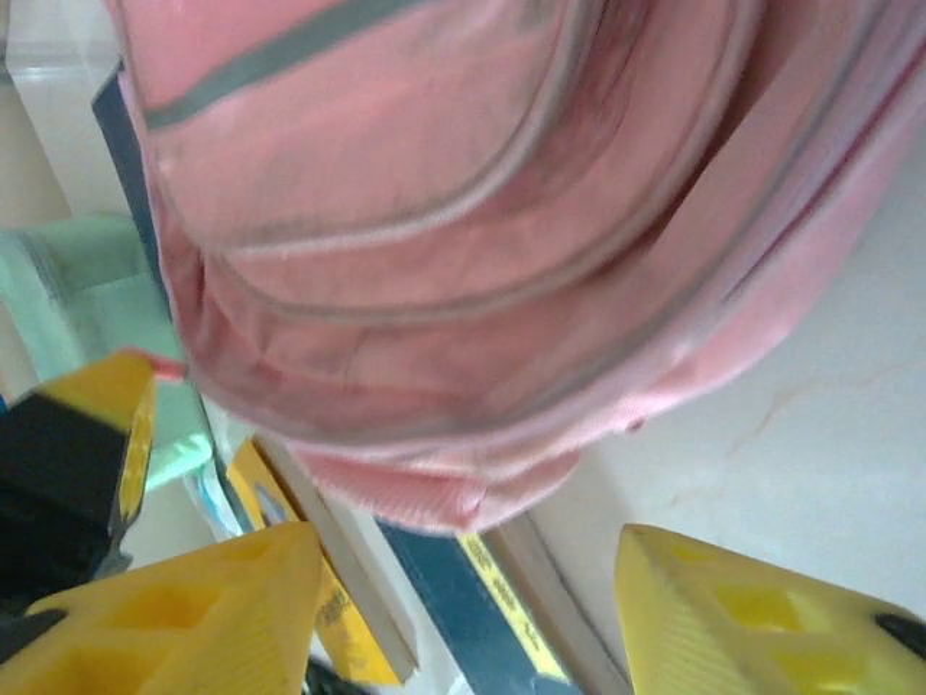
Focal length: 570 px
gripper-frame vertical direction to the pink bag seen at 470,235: up
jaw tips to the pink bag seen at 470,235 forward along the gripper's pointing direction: 8.6 centimetres
